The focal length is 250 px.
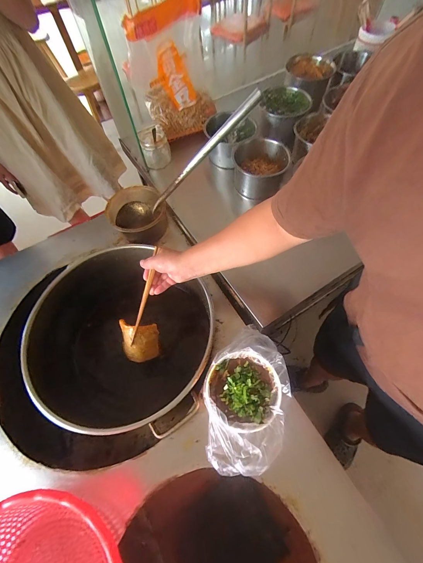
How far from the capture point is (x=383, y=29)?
3.159ft

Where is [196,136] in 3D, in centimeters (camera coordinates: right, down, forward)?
(-4.7, -46.4, 80.0)

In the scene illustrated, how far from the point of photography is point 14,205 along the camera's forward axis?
1015mm

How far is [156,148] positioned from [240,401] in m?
0.680

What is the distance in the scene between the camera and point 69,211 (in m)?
1.033

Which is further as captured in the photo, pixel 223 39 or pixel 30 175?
pixel 223 39

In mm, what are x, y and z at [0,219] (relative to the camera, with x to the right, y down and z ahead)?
(-859, -251, 1021)

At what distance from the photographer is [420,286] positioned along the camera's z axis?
0.773 ft

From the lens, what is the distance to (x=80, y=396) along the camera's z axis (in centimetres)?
60.5

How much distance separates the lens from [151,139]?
76.0 centimetres

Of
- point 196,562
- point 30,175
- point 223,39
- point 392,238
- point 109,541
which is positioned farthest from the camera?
point 223,39

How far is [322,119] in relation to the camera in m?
0.737

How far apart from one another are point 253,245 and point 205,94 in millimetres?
584

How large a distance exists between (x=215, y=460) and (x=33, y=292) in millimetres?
583

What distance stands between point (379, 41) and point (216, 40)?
1.553 metres

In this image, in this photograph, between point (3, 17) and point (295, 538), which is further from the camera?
point (3, 17)

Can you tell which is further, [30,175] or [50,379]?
[30,175]

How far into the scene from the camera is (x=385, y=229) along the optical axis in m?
0.239

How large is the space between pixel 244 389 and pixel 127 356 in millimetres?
318

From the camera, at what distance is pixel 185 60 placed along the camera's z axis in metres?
0.757

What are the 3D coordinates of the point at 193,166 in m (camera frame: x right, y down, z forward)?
(-0.040, -0.259, 0.564)

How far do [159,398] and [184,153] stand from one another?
718 millimetres

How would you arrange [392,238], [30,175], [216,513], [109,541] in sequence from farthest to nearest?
[30,175], [216,513], [109,541], [392,238]
